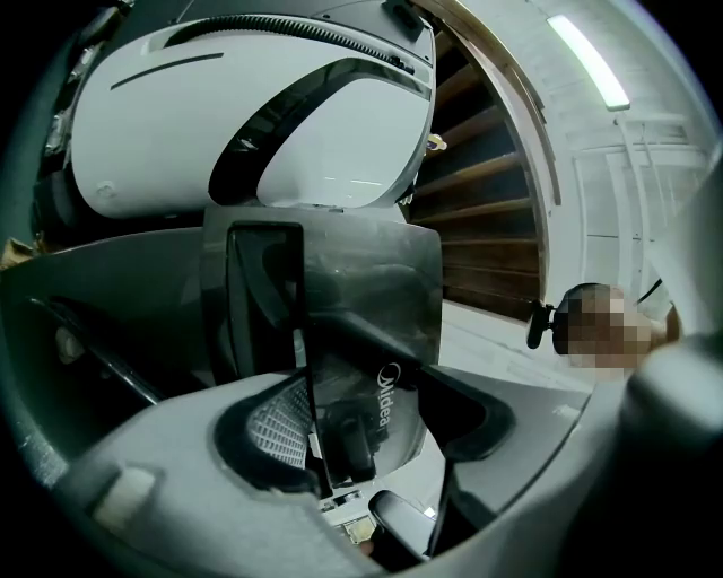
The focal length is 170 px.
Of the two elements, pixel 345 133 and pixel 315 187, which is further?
pixel 315 187

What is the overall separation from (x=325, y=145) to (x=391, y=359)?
36.4 centimetres

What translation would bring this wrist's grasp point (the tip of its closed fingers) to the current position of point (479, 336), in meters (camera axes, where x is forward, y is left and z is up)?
(1.377, -1.149, -0.463)

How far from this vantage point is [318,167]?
30.1cm

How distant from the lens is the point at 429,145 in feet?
1.770

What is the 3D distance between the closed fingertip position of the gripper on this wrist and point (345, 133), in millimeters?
377

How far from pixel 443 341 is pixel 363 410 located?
2.483m

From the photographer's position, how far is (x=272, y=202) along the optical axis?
387 millimetres

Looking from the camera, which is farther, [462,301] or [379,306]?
[462,301]

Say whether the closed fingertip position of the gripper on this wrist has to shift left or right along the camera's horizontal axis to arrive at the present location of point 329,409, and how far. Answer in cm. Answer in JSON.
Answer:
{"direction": "left", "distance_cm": 2.9}

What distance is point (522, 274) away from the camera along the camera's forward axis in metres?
1.115

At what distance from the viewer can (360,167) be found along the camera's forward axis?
1.082 feet

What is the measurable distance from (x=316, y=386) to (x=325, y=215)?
9.1 cm

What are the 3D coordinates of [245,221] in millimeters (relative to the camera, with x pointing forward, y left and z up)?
(77, 63, 34)

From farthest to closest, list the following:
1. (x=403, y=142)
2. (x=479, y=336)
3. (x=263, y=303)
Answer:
(x=479, y=336)
(x=403, y=142)
(x=263, y=303)

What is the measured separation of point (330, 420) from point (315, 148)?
0.390 meters

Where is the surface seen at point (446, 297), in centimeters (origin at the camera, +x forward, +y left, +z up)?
(209.1, -107.5, -15.5)

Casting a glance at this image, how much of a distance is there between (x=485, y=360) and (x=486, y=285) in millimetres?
909

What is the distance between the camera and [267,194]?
1.089 feet

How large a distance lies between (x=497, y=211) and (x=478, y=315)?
986 millimetres

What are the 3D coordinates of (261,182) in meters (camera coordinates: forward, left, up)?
(0.285, 0.207, 0.209)

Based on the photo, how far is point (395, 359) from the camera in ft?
0.327

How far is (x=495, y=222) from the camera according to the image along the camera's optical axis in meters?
1.057

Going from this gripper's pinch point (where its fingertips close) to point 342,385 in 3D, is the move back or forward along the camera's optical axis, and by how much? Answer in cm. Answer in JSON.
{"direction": "back", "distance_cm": 2.0}

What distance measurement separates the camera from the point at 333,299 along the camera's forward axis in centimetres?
8.6

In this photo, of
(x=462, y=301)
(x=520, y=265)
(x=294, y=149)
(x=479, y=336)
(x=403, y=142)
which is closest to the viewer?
(x=294, y=149)

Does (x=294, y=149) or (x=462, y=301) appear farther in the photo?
(x=462, y=301)
